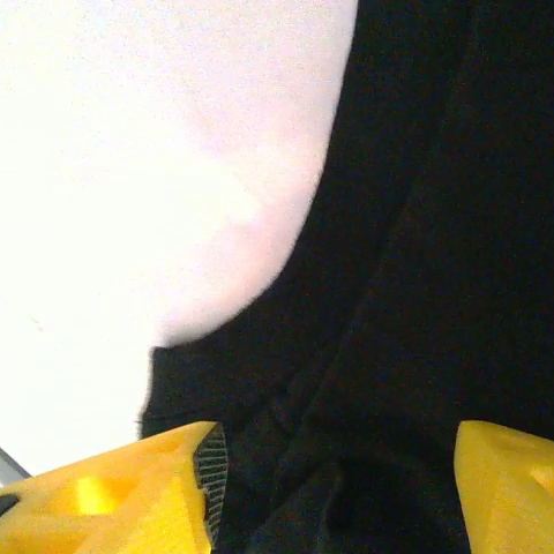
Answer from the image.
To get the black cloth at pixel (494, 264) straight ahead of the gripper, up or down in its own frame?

up

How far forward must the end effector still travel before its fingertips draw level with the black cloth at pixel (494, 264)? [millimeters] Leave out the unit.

17

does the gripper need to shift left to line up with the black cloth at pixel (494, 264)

No

